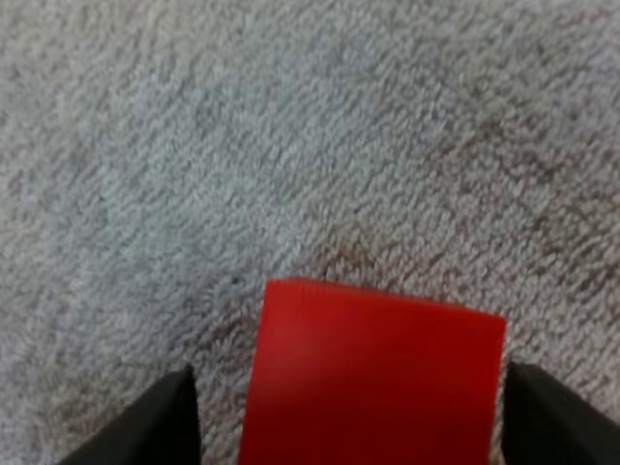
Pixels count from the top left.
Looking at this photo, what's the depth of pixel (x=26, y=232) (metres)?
approx. 0.136 m
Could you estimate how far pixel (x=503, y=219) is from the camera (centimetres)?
approx. 12.8 cm
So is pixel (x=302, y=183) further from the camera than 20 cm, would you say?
no
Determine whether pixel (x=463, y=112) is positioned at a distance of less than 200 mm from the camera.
yes
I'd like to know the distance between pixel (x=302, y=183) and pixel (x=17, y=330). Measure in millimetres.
approx. 72 mm
